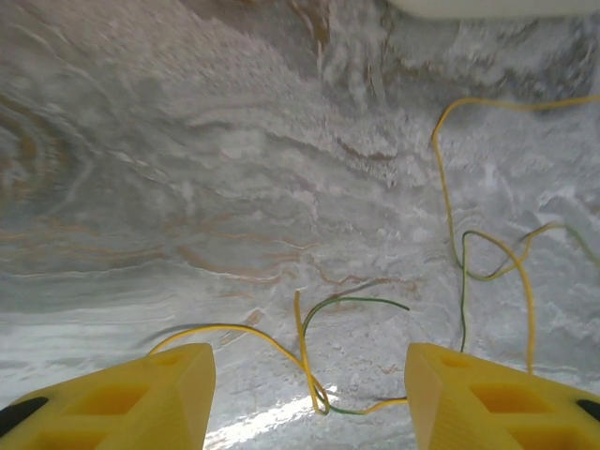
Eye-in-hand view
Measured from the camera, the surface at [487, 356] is 23.7 centimeters away.
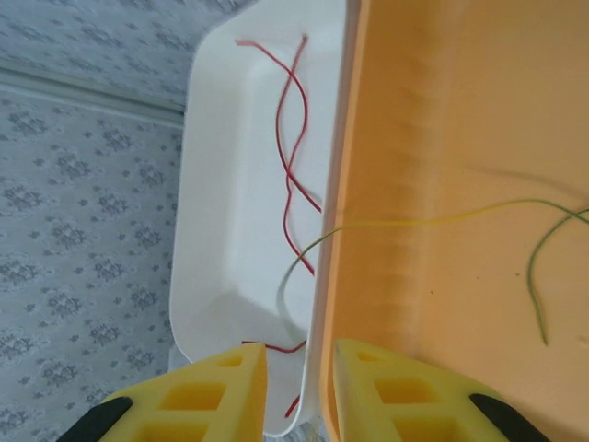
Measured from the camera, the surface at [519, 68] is 21.6 centimeters away.
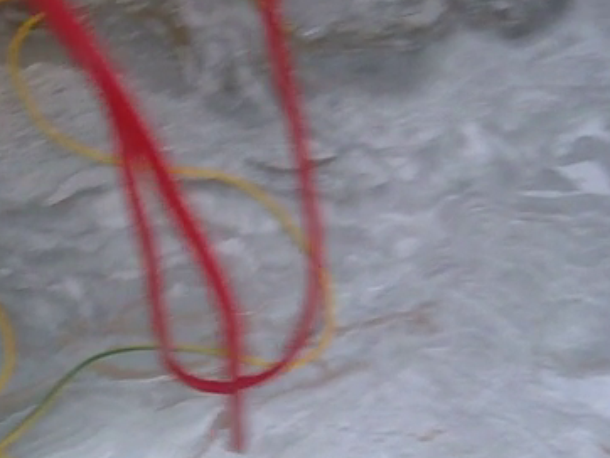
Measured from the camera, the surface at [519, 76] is 35.2 centimeters away.
